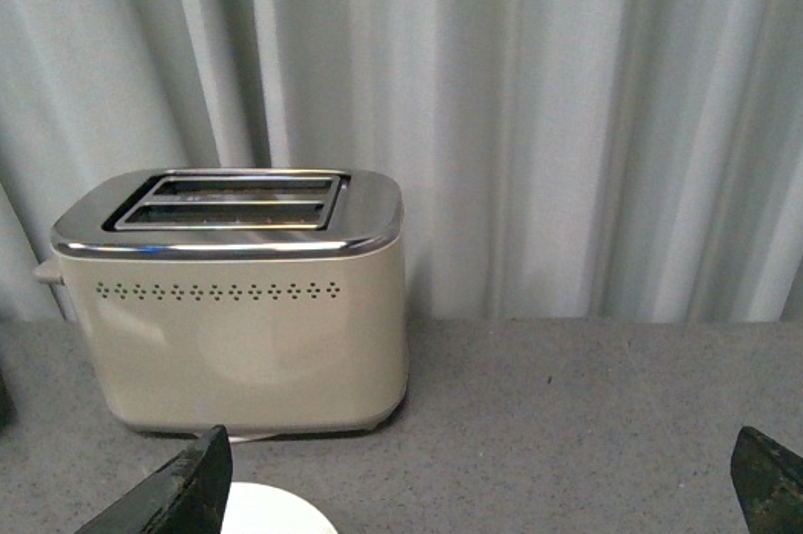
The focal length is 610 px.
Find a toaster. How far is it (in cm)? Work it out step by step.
Location: (236, 291)
Edge pixels: (76, 307), (404, 297)
Size in the image = sqrt((404 - 76)^2 + (307 - 297)^2) = 328 px
True size ≈ 23.8 cm
Distance = focal length * true size / size in the image = 610 * 23.8 / 328 = 44.3 cm
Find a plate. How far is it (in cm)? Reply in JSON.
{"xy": [259, 511], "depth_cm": 43.0}
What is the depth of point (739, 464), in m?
0.10
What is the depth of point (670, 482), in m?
0.47
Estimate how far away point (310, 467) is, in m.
0.48
